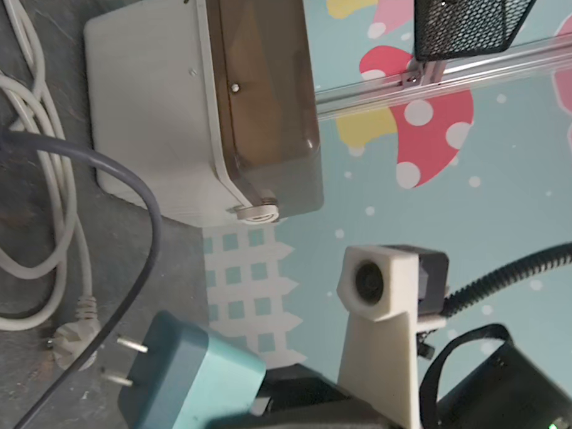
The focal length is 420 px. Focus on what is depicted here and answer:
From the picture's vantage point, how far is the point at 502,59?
0.785m

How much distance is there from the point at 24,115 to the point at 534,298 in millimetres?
717

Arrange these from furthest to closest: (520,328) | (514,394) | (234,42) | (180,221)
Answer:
(520,328)
(180,221)
(234,42)
(514,394)

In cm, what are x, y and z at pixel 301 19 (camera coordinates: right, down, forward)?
(1.0, -15.7, 39.2)

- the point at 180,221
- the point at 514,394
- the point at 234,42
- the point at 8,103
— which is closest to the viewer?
the point at 514,394

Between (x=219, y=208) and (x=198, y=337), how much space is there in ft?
1.221

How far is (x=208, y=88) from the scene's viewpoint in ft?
1.230

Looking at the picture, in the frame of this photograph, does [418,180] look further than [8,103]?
Yes

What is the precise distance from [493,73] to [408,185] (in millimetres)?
221

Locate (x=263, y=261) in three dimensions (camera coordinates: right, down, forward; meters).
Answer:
(-0.045, 0.082, 0.757)

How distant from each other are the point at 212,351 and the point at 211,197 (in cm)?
31.2

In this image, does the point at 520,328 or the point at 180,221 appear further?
the point at 520,328

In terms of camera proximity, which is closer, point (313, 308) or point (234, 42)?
point (234, 42)

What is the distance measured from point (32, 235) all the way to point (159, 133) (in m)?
0.142

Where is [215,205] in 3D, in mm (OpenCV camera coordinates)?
(-85, -8, 488)

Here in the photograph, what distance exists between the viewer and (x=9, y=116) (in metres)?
0.286

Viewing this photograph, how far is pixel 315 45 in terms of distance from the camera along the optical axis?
698 mm

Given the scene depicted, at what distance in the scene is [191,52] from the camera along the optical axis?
0.384 metres

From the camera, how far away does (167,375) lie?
0.456ft

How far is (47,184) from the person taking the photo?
0.993ft

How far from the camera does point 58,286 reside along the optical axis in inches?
11.72

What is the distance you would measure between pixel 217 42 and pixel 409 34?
0.425m

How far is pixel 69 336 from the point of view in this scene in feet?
0.929
